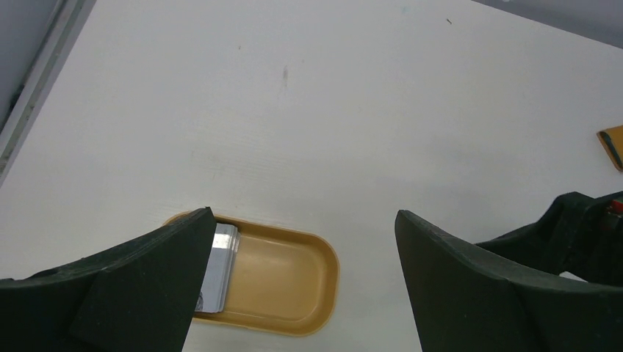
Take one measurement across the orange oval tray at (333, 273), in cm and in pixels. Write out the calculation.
Actual size ≈ 10.8 cm
Opposite edges: (260, 330), (281, 228)
Size in the image = sqrt((281 - 260)^2 + (330 - 228)^2) = 104 px
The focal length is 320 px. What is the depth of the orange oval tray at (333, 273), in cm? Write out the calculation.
Depth = focal length * actual size / size in the image = 320 * 10.8 / 104 = 33.2 cm
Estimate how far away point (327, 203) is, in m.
0.399
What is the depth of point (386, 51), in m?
0.500
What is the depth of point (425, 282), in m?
0.109
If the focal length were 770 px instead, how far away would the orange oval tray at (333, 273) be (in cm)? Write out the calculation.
Depth = focal length * actual size / size in the image = 770 * 10.8 / 104 = 80.0 cm
